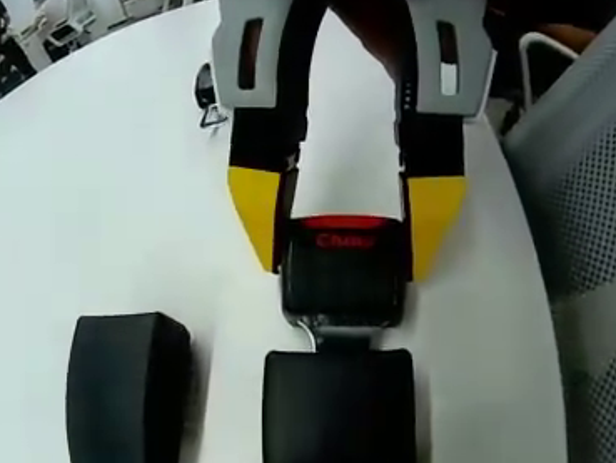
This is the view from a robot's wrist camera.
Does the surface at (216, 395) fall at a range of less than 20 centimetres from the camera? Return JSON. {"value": true}
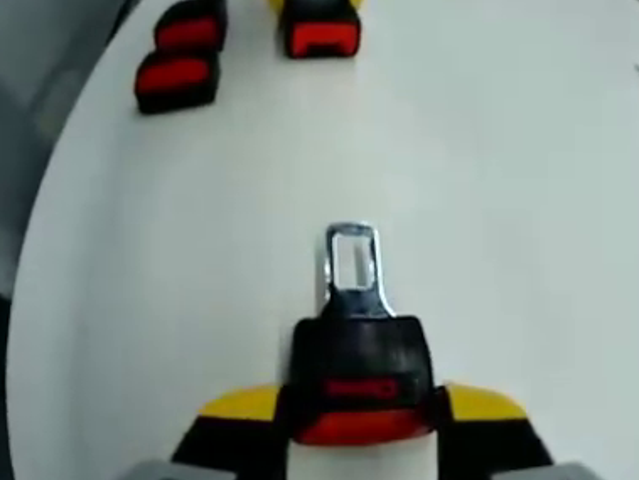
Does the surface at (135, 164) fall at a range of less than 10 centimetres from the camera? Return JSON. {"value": false}
